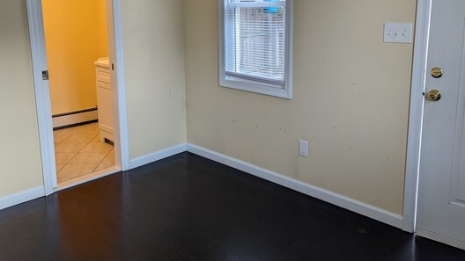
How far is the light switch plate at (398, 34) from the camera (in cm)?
243.6
